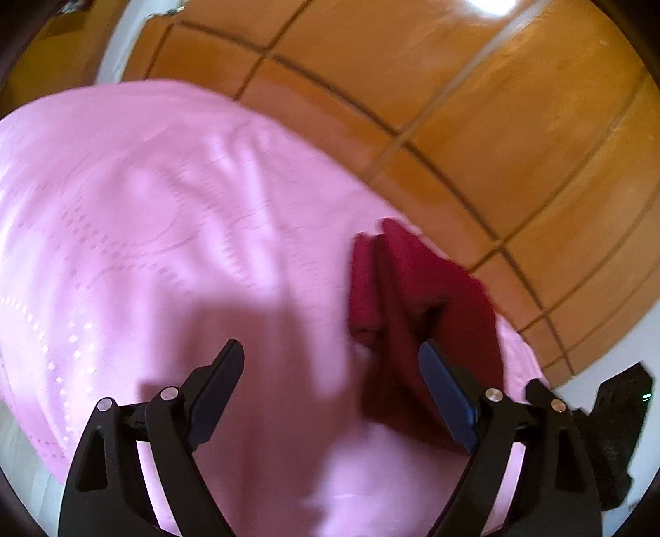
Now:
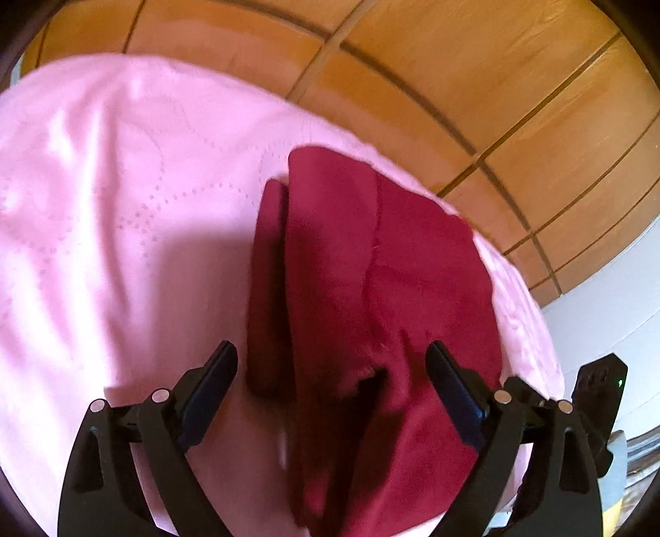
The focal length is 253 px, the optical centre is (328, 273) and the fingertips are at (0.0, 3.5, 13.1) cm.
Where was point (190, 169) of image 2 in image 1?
[311, 212]
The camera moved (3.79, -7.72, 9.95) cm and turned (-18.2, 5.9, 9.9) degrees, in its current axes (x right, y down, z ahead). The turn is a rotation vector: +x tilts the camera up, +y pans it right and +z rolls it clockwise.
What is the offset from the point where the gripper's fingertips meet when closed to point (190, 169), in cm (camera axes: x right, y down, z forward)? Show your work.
Match in image 1: (311, 212)
Lens distortion: too large to triangulate
Depth ≈ 16.8 cm
Right of the camera ≈ -11.1 cm
Down from the camera ≈ -8.2 cm
Offset = (right, down, depth) - fingertips = (-11.1, -8.2, 16.8) - (0.0, 3.5, 13.1) = (-11.1, -11.7, 3.7) cm
Between the fingers? no
